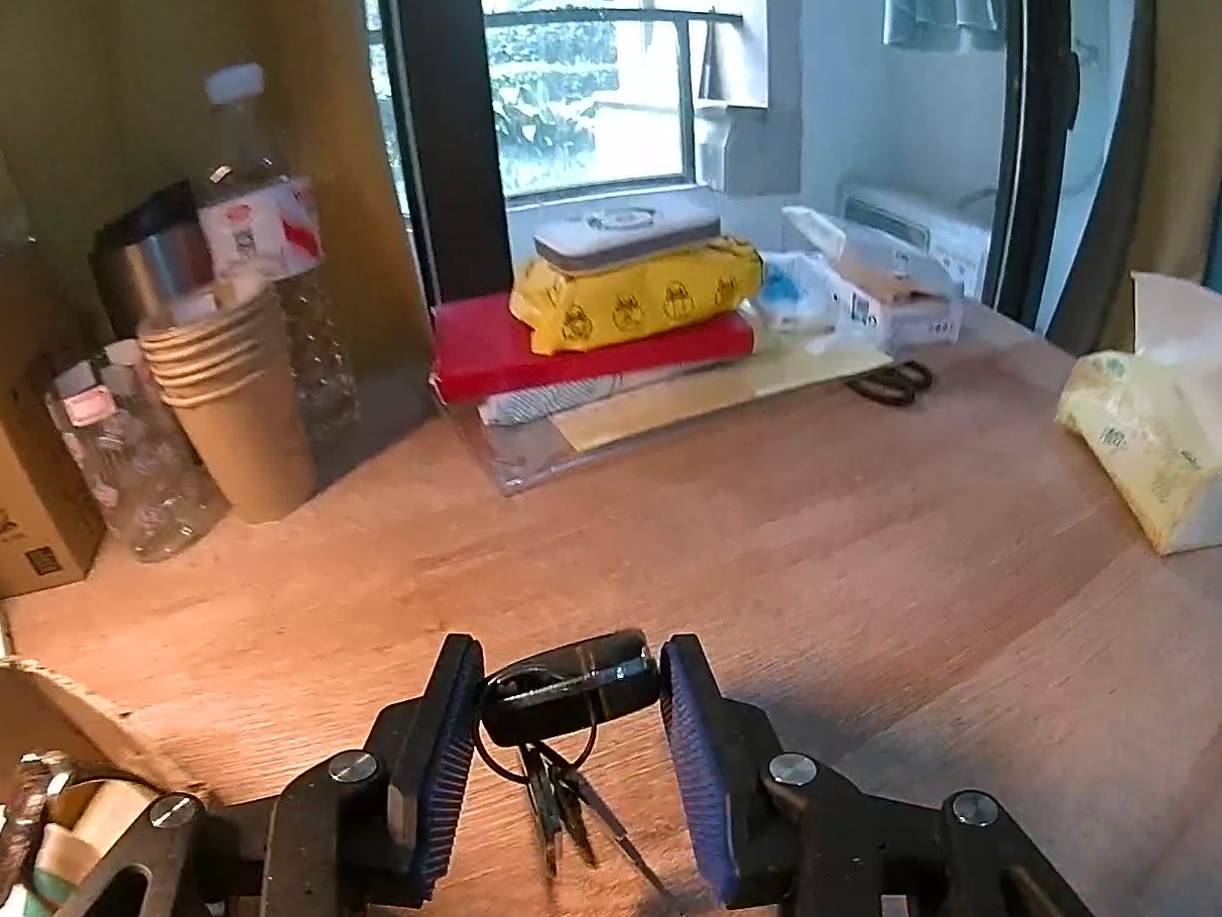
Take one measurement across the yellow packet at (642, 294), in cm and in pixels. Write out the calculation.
Physical span ≈ 14.3 cm
Edges: (511, 308), (760, 282)
Apparent span = sqrt((760 - 511)^2 + (308 - 282)^2) = 250 px
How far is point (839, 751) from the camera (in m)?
0.173
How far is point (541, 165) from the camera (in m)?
2.116
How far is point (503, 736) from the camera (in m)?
0.114
